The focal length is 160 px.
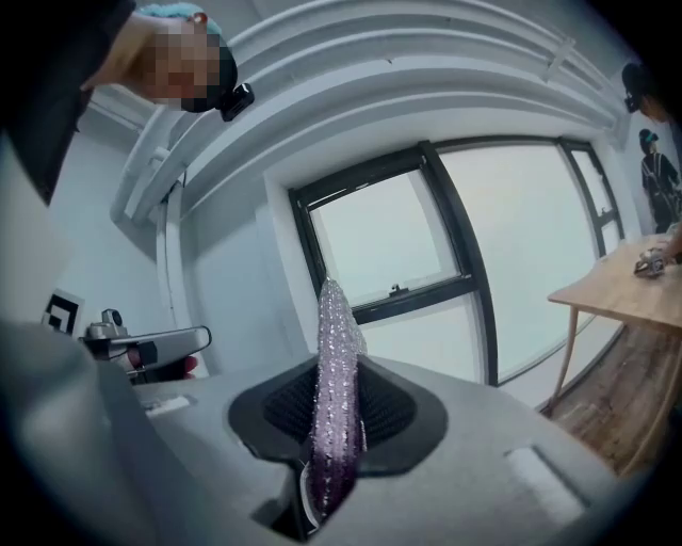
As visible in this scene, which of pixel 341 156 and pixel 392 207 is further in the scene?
pixel 392 207

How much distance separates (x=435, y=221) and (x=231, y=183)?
1.228m

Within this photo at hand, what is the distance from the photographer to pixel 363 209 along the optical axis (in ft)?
3.088

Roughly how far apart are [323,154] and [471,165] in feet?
3.083

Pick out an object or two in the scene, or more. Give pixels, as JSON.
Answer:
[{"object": "purple scrubber", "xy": [333, 395]}]

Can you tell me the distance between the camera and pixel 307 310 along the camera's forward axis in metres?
0.767

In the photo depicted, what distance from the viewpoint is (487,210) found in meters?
0.746

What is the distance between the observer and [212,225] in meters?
0.799

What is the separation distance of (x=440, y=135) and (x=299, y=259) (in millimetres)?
1141

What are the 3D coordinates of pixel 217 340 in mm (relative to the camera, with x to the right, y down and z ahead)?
(-775, 419, 807)

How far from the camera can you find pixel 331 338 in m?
0.094

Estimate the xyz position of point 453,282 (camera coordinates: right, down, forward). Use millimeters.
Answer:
(610, 48, 781)

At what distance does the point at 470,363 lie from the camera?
2.616ft

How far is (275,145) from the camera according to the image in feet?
2.293

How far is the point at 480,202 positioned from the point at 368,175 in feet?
2.337

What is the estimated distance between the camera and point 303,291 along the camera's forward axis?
787 mm

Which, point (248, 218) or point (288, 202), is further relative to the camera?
point (288, 202)
